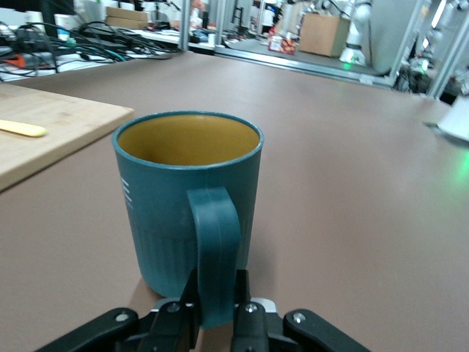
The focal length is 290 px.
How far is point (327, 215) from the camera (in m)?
0.305
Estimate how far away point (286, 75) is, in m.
1.231
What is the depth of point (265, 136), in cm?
50.0
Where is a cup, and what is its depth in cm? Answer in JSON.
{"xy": [189, 198], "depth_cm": 12.2}
